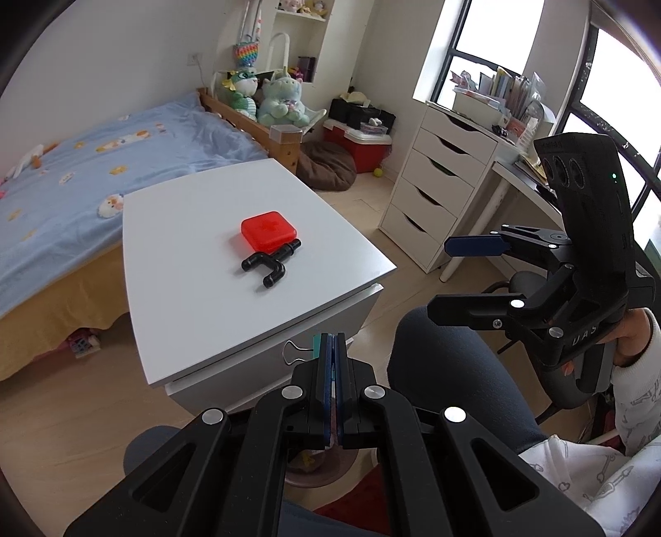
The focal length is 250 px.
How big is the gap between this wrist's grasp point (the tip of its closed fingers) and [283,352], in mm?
214

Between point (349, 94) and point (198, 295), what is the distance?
72.44 inches

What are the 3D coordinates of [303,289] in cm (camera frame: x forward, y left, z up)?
(29.9, 3.6, -1.1)

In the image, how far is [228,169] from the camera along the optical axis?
0.459m

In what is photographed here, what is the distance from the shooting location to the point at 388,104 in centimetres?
145.3

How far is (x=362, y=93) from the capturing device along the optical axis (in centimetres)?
153.5

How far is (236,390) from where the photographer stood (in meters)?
0.327

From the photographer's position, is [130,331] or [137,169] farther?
[130,331]

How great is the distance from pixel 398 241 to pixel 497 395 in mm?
1036

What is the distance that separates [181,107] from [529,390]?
7.137 ft

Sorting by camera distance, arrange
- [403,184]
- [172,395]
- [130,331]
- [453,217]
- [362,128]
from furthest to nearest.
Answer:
[362,128] → [403,184] → [453,217] → [130,331] → [172,395]

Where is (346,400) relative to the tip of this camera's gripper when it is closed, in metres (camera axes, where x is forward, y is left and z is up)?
(-0.052, -0.005, -0.005)

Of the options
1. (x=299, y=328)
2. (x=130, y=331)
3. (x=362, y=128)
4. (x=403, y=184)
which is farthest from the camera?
(x=362, y=128)

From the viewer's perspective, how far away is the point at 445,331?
0.991 feet

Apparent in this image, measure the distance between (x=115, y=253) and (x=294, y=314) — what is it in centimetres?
46.8

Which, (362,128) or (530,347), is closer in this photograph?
(530,347)

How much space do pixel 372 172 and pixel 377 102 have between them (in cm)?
56.0

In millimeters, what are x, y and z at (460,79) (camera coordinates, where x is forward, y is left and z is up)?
(757, -562, 891)

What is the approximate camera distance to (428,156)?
2.918 ft

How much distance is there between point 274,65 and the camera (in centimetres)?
107.0

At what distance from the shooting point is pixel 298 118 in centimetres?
108.3

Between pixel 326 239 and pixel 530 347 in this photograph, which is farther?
pixel 326 239

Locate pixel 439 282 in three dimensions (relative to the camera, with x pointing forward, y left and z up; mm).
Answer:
(1111, -494, -12)

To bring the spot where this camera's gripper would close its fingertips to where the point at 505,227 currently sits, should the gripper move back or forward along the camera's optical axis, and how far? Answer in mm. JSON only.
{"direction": "forward", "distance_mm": 58}

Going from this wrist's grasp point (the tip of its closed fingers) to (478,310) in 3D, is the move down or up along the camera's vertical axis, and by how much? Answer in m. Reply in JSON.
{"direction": "up", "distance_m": 0.020}

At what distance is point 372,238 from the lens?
3.974 ft

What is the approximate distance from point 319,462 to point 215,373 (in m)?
0.449
